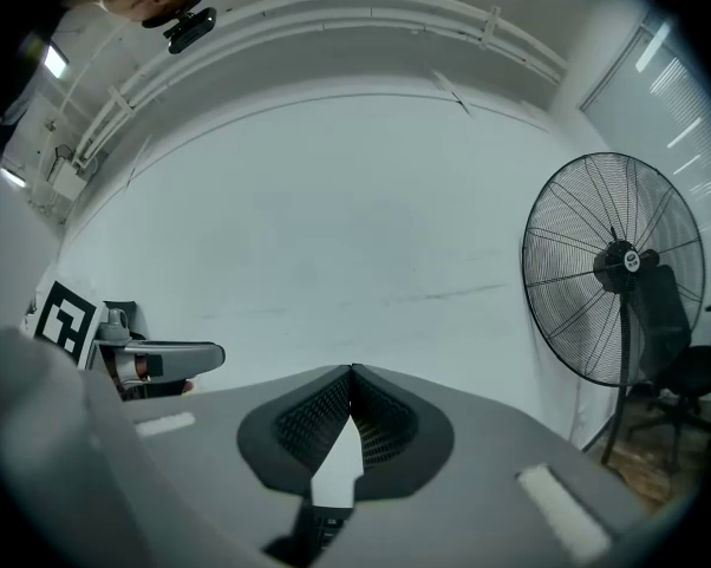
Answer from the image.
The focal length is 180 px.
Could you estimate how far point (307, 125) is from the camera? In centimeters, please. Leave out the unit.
64.0

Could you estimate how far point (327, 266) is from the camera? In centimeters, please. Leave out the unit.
51.2

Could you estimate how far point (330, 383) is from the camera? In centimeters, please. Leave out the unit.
8.5

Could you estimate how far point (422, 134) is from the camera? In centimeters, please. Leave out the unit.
61.7

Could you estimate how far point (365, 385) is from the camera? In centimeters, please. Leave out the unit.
8.9

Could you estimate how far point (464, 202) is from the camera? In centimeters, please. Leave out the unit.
54.7

